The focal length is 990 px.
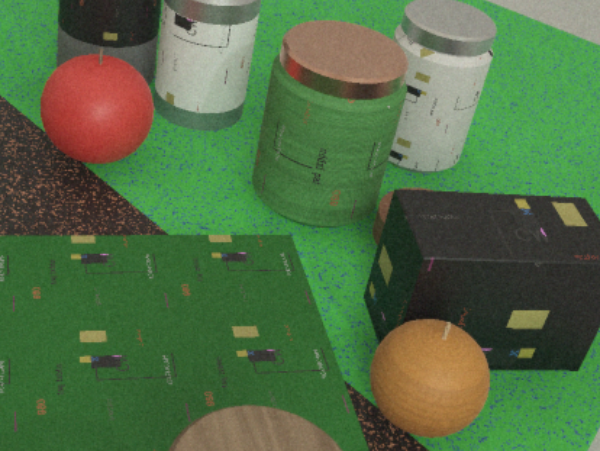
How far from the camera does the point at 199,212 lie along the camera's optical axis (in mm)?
646

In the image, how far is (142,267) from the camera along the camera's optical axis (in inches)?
21.73

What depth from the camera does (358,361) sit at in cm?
56.0

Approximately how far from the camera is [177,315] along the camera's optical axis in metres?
0.526

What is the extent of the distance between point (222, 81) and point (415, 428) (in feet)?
1.026

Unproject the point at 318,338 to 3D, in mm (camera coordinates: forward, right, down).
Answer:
(531, 10, 61)

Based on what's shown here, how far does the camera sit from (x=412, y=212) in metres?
0.541

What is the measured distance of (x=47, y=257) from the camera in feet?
1.786

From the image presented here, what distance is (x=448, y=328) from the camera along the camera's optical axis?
0.496 meters

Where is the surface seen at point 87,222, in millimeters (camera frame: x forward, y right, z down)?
(616, -133, -2)

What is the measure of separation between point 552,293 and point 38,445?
0.282 metres

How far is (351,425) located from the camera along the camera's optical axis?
0.486m

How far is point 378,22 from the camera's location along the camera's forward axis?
93.5 centimetres

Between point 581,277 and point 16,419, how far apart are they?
0.303 m

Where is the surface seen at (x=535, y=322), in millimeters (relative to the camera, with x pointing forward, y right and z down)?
(554, 132, 54)
